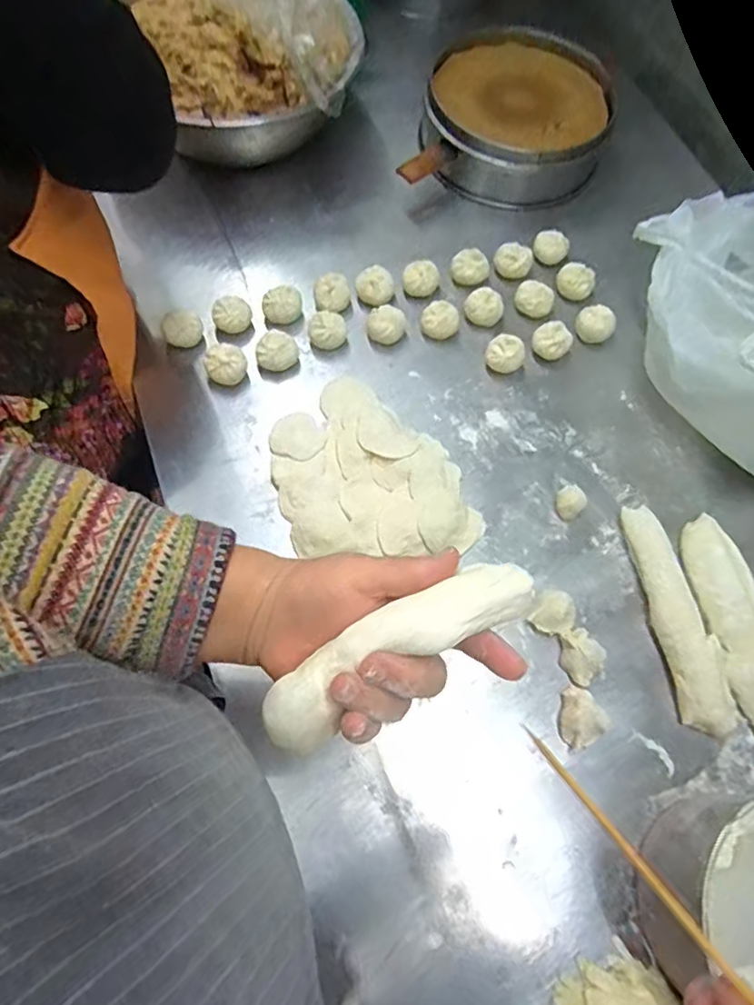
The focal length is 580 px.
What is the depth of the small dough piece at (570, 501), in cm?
57.2
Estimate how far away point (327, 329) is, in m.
0.617
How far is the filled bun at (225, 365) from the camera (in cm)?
61.0
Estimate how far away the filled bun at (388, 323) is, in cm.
64.0
